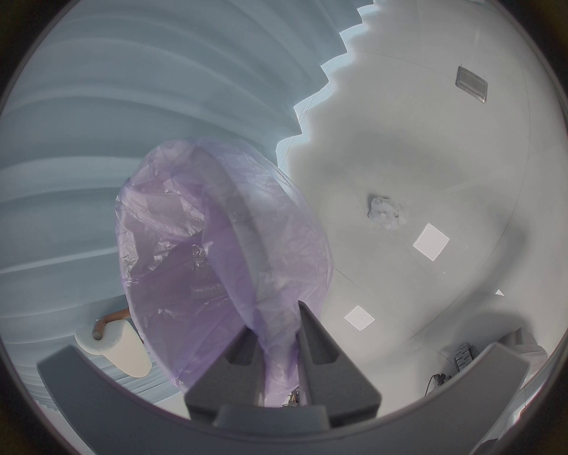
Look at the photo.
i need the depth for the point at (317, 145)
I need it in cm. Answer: The point at (317, 145) sits about 52.3 cm away.
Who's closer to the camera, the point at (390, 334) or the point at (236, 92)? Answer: Should be the point at (236, 92).
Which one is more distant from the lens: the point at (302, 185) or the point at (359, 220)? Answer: The point at (302, 185) sits farther back.
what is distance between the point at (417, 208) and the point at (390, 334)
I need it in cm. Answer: Around 47.4 cm.
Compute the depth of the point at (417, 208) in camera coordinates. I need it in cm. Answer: The point at (417, 208) sits about 36.2 cm away.
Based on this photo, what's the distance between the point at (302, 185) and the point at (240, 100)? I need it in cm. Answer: My estimate is 36.2 cm.
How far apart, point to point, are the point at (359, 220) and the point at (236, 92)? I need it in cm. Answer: 51.2 cm
